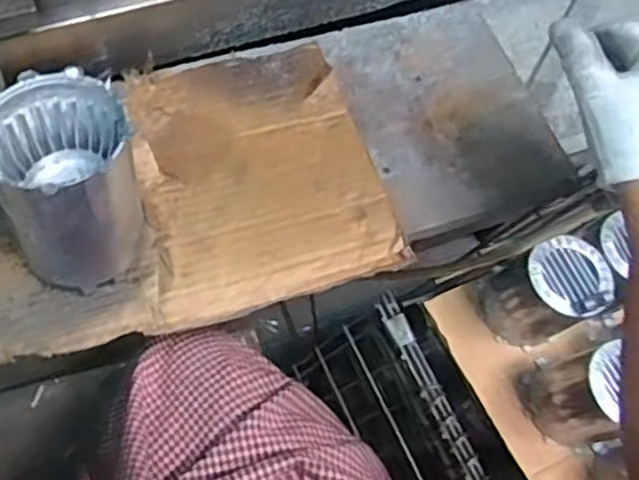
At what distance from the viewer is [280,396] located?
0.647 m

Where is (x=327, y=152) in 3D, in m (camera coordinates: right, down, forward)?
(0.004, -0.070, 0.567)

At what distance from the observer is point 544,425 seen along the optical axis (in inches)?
30.86

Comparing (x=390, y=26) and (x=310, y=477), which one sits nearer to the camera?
(x=310, y=477)

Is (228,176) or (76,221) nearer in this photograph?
(76,221)

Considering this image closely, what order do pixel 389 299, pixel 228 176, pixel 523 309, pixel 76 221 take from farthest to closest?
1. pixel 389 299
2. pixel 523 309
3. pixel 228 176
4. pixel 76 221

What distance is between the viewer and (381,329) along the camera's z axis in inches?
35.49

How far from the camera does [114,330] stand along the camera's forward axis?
1.562 ft

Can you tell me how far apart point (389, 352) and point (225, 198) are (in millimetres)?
431

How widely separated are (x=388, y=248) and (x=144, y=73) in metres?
0.243

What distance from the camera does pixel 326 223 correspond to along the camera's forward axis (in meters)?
0.538

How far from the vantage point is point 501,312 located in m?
0.791

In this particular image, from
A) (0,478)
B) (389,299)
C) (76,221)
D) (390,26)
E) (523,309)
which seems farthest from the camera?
(0,478)

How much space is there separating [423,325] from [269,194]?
35.8 cm

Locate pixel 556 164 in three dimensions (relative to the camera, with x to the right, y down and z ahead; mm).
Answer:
(189, -62, 609)

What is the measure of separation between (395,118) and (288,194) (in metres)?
0.120

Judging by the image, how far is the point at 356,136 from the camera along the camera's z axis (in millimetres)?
581

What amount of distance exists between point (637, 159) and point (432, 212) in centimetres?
15.0

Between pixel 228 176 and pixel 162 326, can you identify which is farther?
pixel 228 176

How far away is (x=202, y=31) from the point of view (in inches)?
23.41

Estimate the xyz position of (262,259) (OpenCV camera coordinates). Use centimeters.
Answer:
(-4.4, 1.4, 51.5)

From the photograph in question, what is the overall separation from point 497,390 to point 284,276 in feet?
1.223

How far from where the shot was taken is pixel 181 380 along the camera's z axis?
0.652 meters
